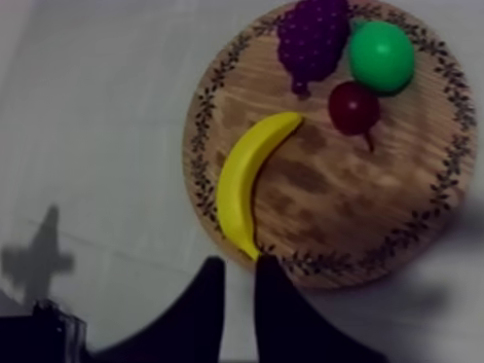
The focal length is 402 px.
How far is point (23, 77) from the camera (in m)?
0.673
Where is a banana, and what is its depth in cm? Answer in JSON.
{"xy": [243, 175], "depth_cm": 38.1}
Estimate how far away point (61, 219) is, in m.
0.536
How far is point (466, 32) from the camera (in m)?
0.344
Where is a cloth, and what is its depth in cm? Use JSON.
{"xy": [52, 124], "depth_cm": 59.1}
